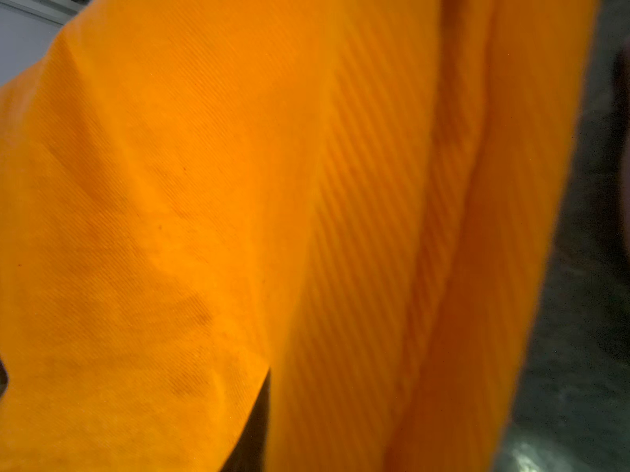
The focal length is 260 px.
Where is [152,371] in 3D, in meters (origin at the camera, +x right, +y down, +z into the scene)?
(-0.067, 0.052, 0.107)

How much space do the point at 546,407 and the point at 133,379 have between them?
150mm

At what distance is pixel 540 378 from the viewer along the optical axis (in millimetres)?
85

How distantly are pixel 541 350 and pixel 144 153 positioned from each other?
155mm

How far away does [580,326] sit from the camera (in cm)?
7.5

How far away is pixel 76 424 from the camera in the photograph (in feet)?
0.377

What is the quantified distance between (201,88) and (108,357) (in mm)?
111

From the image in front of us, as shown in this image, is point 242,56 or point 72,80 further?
point 72,80

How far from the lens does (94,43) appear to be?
0.333 ft

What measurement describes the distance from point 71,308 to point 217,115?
104 millimetres

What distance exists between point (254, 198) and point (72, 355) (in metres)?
0.111

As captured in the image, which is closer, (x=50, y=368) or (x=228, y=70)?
(x=228, y=70)

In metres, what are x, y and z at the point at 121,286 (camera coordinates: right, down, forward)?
(-0.085, 0.021, 0.113)

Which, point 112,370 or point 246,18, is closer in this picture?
point 246,18

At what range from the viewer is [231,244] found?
0.338ft

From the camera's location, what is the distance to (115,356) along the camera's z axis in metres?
0.110

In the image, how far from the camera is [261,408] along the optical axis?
0.095 m

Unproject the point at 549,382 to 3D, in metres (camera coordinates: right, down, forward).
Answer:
(0.071, 0.041, 0.084)

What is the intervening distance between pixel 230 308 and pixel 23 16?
1.519 feet

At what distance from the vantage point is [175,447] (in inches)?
3.99

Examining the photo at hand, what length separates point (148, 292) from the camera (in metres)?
0.113
